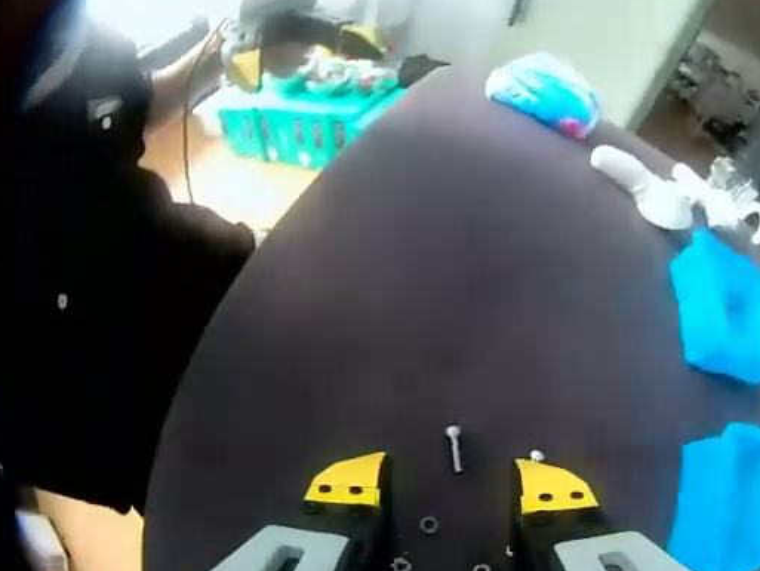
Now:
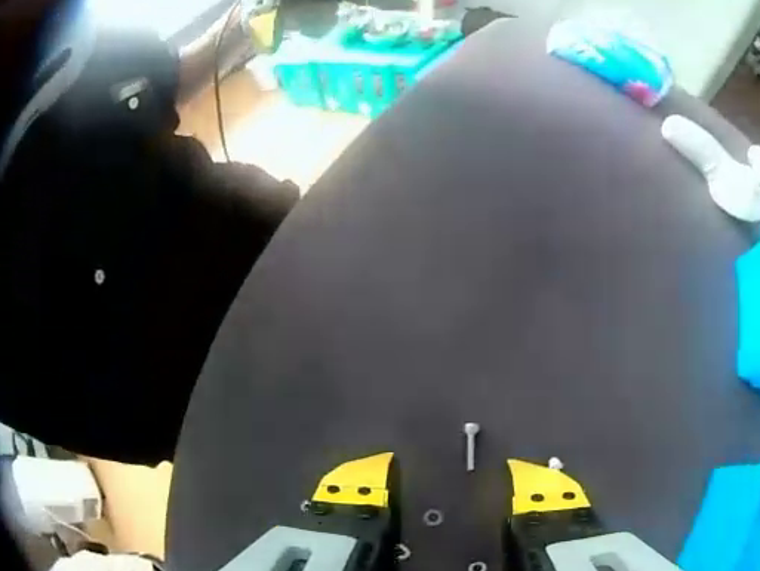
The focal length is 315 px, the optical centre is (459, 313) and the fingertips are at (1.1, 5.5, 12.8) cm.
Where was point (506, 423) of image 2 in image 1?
[485, 423]
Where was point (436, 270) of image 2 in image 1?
[402, 290]
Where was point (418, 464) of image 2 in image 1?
[404, 467]
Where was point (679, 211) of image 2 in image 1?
[613, 228]
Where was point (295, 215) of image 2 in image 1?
[265, 245]
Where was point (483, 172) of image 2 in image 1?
[436, 204]
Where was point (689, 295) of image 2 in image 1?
[630, 298]
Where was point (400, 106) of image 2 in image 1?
[356, 147]
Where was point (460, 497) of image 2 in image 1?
[451, 498]
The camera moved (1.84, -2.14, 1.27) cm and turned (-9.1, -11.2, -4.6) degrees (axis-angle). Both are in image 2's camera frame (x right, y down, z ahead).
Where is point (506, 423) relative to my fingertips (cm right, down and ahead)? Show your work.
In image 1: (485, 423)
Lens distortion: small
Corrected for the turn = (485, 423) rotated by (9.1, 11.2, 4.6) degrees = (539, 376)
Shift in y = 376 - 423 = -47 px
Pixels from centre = 376 - 313 = 63 px
Depth = (focal length × move down - pixels from centre × move ahead) / shift = (315 × (-2.14) - 63 × 1.27) / (-47) = (-674.1 - 80.01) / (-47) = -754.11 / (-47) = 16.0 cm
Right of the camera ≈ 2.5 cm
Down from the camera ≈ 5.9 cm
Offset = (right, down, depth) - fingertips = (2.5, 5.9, 16.0) - (1.1, 5.5, 12.8) = (1.4, 0.4, 3.2) cm
Between the fingers? no
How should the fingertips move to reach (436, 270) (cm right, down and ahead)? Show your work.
In image 1: (402, 290)
Lens distortion: small
Corrected for the turn = (402, 290) rotated by (9.1, 11.2, 4.6) degrees = (468, 237)
Shift in y = 237 - 270 = -33 px
Pixels from centre = 237 - 313 = -76 px
Depth = (focal length × move down - pixels from centre × move ahead) / shift = (315 × (-2.14) - (-76) × 1.27) / (-33) = (-674.1 - (-96.52)) / (-33) = -577.58 / (-33) = 17.5 cm
Right of the camera = (x - centre x) × depth / focal length = (436 - 459) × 17.5 / 315 = -1.3 cm
Down from the camera = (y - centre y) × depth / focal length = (270 - 313) × 17.5 / 315 = -2.4 cm
Offset = (right, down, depth) - fingertips = (-1.3, -2.4, 17.5) - (1.1, 5.5, 12.8) = (-2.4, -7.9, 4.7) cm
Between the fingers? no
